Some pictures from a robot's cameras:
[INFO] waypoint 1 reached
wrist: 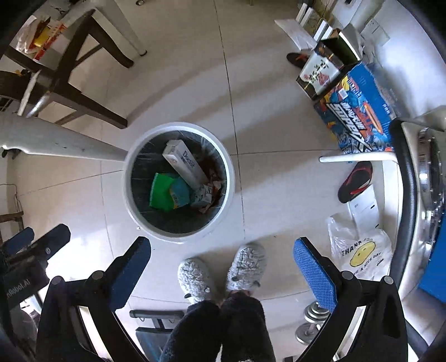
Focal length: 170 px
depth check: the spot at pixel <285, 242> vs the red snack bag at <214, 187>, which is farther The spot at pixel <285, 242>
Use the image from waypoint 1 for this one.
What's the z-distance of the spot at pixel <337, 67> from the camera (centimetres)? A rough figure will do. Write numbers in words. Thirty-two centimetres
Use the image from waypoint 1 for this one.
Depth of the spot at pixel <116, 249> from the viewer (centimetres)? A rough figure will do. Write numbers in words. Sixty-three centimetres
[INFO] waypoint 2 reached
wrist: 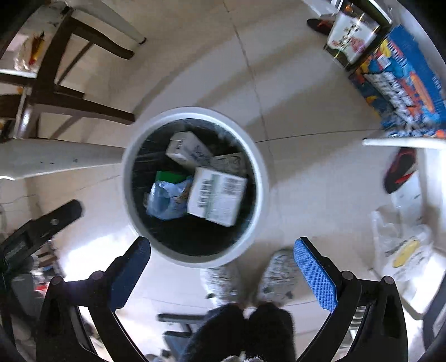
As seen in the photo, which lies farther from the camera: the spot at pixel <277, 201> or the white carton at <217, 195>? The spot at pixel <277, 201>
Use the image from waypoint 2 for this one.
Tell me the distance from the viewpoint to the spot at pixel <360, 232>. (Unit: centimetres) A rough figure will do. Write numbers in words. Forty centimetres
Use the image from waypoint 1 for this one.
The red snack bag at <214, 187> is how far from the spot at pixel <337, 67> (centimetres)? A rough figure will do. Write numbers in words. Fifty-three centimetres
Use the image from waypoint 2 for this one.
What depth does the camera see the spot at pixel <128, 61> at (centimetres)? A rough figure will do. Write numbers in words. Fifty-one centimetres
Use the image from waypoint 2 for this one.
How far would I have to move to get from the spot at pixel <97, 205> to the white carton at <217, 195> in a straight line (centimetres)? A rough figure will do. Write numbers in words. Sixty-eight centimetres
